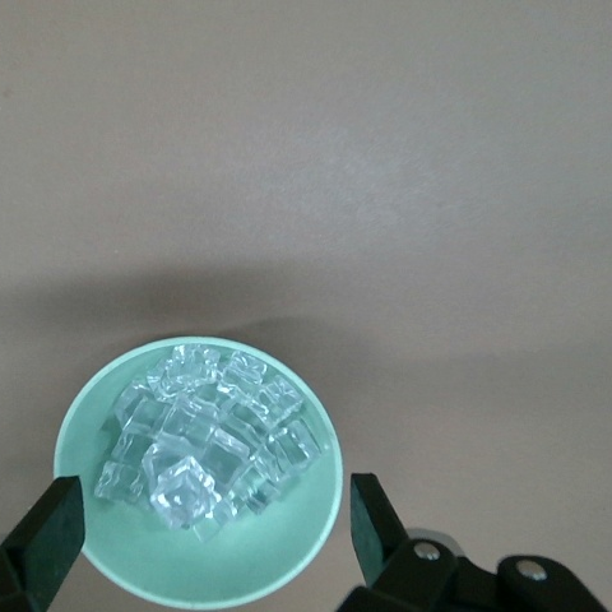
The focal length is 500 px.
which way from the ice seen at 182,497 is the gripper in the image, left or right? right
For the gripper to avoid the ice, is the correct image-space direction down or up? up
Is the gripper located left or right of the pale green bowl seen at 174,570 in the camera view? right
